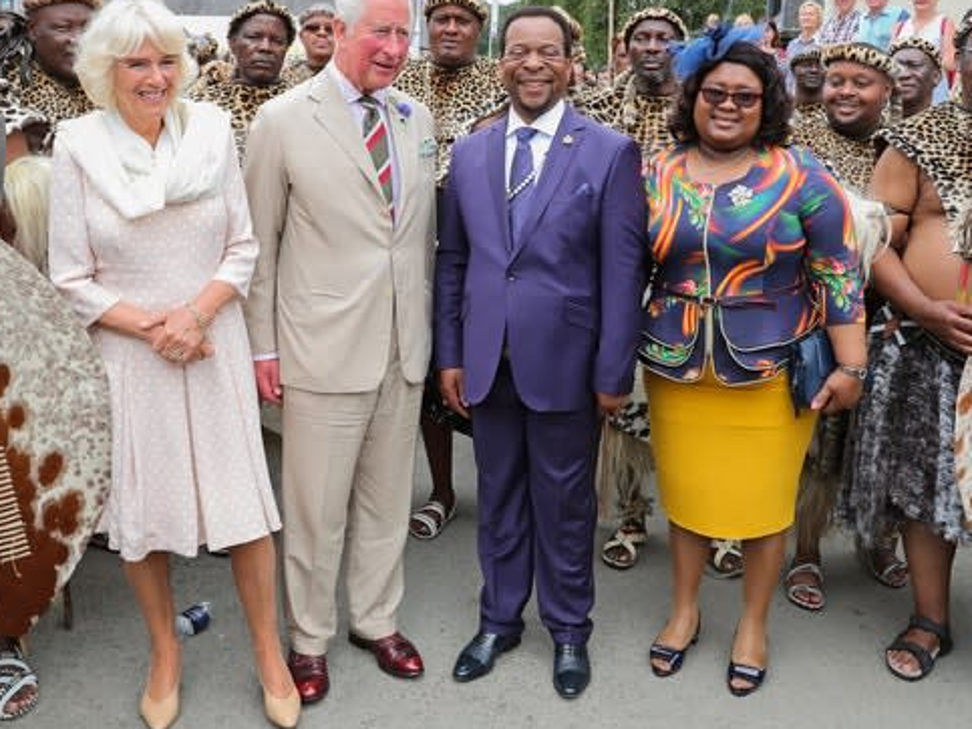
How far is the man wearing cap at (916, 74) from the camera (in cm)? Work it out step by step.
Edges: (909, 38), (916, 114)
Actual span ~ 35.3 cm
Apparent span = sqrt((916 - 909)**2 + (114 - 38)**2) = 76 px
Focal length ~ 1020 px
Depth = focal length * actual span / apparent span = 1020 * 35.3 / 76 = 473.8 cm
